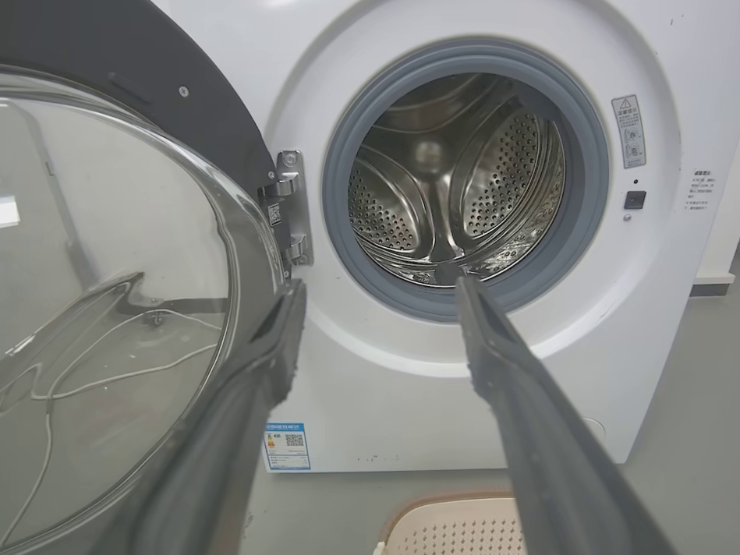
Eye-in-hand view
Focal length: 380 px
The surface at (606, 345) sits 51.6 centimetres from the camera.
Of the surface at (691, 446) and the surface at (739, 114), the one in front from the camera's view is the surface at (739, 114).
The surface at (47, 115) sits 22.7 centimetres from the camera.
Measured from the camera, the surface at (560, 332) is 52.7 centimetres away.
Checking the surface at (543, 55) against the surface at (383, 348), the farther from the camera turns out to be the surface at (383, 348).
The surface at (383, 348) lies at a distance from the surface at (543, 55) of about 41.0 centimetres.
